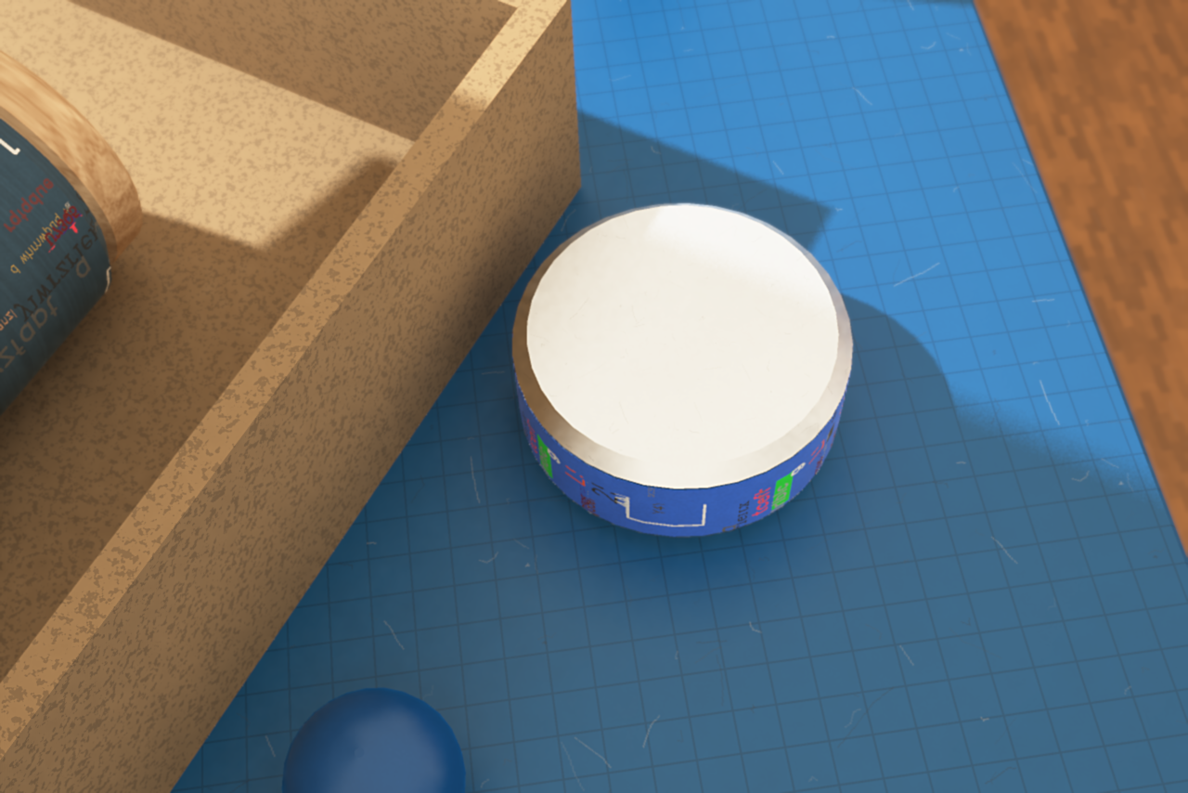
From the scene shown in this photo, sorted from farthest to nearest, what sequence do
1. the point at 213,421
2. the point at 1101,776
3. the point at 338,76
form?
the point at 338,76 → the point at 1101,776 → the point at 213,421

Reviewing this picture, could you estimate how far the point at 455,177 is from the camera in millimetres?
343

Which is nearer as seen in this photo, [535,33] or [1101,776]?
[1101,776]

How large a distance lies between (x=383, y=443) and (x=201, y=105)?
0.142m

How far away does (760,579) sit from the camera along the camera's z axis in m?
0.360

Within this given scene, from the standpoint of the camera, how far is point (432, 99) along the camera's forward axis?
0.411 m

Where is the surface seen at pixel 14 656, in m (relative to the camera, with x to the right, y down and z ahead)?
(-0.141, 0.063, 0.352)

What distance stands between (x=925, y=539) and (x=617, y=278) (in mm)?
102

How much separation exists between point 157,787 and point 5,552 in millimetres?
79

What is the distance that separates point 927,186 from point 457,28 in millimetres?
145

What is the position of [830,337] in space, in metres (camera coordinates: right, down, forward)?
(0.058, -0.014, 0.355)

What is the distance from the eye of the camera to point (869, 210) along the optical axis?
419 mm

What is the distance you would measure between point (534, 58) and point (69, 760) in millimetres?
193

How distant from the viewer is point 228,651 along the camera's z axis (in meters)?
0.335

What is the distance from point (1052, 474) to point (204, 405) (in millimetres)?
224

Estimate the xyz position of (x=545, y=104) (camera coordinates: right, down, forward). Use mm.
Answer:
(-13, -76, 376)

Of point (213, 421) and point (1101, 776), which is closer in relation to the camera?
point (213, 421)

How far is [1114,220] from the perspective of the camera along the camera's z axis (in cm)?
152.0

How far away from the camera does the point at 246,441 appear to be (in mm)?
302

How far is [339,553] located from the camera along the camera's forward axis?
1.204 ft

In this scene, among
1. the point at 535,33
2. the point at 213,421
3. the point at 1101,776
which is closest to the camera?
the point at 213,421

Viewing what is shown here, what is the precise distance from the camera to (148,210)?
0.422m

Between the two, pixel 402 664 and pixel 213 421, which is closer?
pixel 213 421
